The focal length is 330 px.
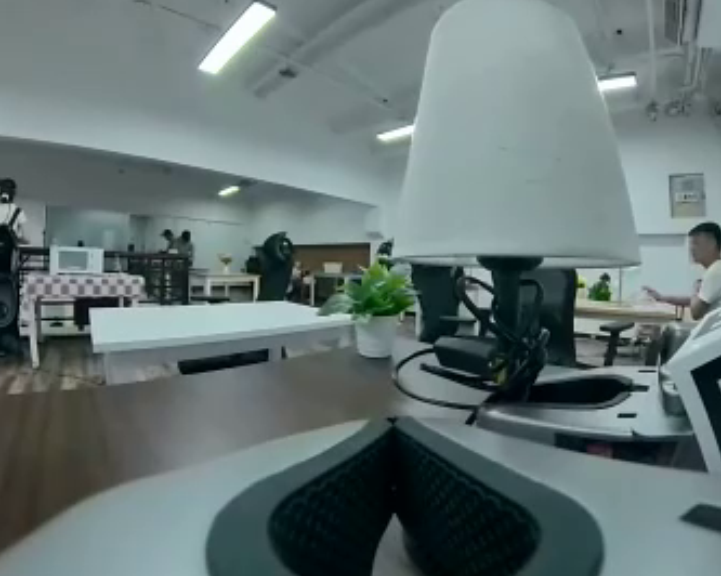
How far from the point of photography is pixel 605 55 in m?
2.416

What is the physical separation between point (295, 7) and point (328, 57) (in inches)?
25.13

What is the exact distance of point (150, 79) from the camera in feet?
10.011

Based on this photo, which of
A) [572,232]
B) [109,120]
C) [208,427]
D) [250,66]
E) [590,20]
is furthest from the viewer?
[250,66]

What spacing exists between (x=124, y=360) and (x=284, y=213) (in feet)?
17.338

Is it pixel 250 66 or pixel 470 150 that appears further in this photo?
pixel 250 66

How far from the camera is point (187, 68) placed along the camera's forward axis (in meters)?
3.286

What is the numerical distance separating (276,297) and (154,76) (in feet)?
11.185

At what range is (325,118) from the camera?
187.53 inches

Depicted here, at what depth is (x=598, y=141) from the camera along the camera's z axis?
14.4 centimetres

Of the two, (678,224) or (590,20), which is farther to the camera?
(678,224)

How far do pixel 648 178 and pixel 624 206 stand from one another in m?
4.679

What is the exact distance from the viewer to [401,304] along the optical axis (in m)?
0.741

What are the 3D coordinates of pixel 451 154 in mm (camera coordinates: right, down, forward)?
(50, -74, 167)

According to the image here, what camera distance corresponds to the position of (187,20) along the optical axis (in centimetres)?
254.3

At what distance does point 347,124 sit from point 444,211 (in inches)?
205.40

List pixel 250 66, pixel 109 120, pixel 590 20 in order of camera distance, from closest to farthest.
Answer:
pixel 590 20, pixel 109 120, pixel 250 66

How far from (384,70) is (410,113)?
88.1cm

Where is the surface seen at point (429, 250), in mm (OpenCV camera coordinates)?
(38, -21, 174)

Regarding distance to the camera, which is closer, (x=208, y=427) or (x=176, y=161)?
(x=208, y=427)

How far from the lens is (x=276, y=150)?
433.2 centimetres

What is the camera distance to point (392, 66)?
3.439 metres

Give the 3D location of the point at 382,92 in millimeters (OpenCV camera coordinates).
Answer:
(271, -2700, 4042)
